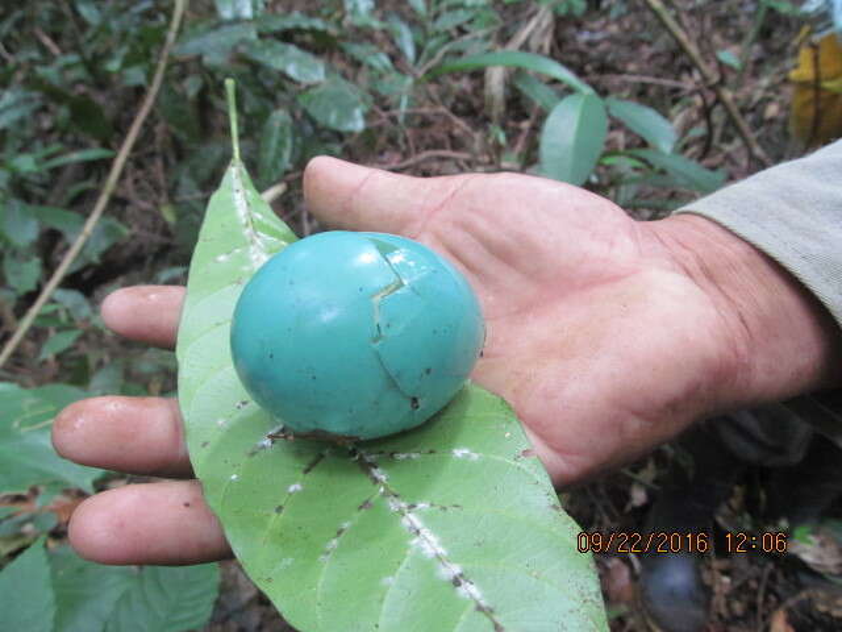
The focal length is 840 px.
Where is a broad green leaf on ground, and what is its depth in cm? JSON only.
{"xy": [515, 63], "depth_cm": 36.2}
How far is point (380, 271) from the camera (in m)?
0.22
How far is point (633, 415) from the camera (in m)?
0.26
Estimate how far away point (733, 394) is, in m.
0.28
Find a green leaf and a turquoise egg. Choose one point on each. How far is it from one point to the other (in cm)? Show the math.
Green leaf: at (378, 494), depth ≈ 22.0 cm
Turquoise egg: at (355, 333), depth ≈ 21.1 cm
Gap in the image plane ≈ 4.3 cm
Depth gap = 22.0 − 21.1 = 0.9 cm
Distance = √(gap in the image plane² + depth gap²) = √(4.3² + 0.9²) = 4.4 cm
